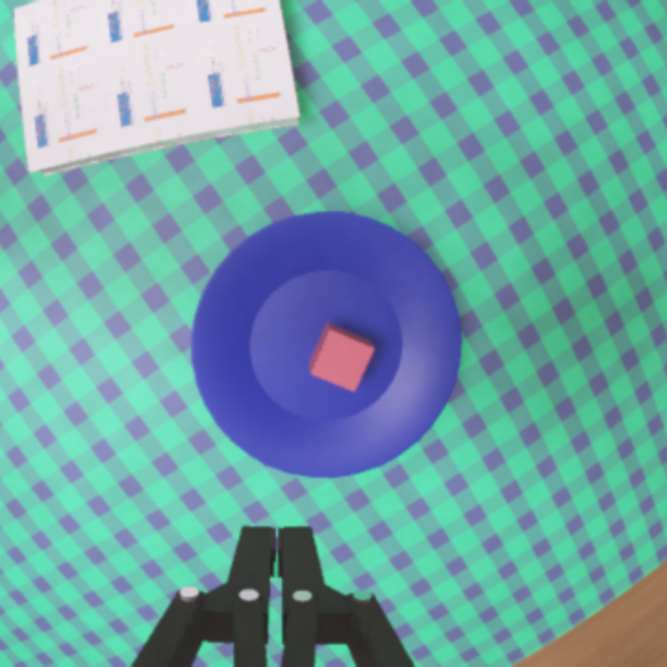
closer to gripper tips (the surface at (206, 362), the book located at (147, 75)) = The surface at (206, 362)
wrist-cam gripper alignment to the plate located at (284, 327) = Right 0.4 cm / up 3.0 cm
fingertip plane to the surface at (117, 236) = 28.4 cm
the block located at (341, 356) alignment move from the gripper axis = Right 4.6 cm / up 1.3 cm
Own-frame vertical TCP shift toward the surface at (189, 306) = Up
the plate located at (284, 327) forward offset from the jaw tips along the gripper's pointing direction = 28.0 cm
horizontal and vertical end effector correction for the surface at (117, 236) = Left 13.3 cm / up 10.5 cm
